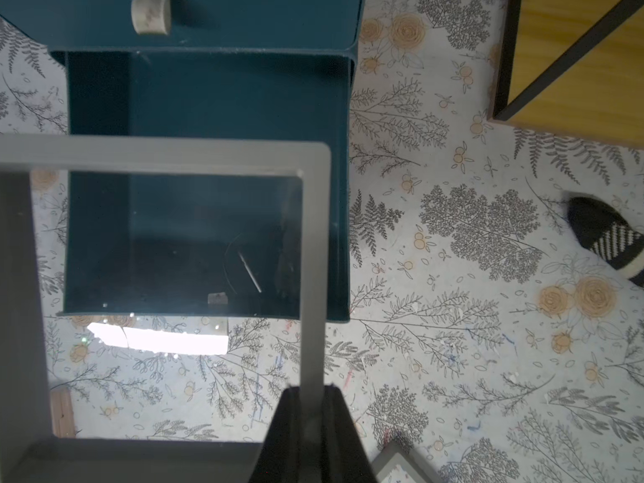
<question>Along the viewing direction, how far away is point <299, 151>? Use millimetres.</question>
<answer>I'd estimate 80 millimetres.</answer>
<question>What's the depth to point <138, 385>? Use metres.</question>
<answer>Approximately 0.291 metres.</answer>
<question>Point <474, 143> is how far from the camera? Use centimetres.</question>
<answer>30.8 centimetres, roughly.</answer>
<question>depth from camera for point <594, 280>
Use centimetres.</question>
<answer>Somewhere near 29.6 centimetres.</answer>
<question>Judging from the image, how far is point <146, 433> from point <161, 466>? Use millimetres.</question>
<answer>Looks like 255 millimetres.</answer>
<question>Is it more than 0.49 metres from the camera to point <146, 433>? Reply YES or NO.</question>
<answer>NO</answer>
